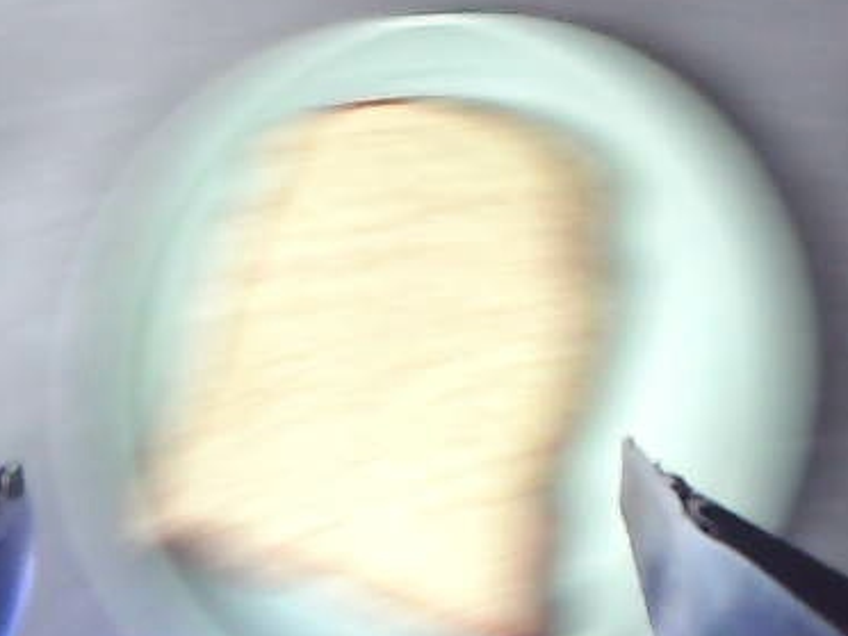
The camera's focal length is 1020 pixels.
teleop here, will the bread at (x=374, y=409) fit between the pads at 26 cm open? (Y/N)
Y
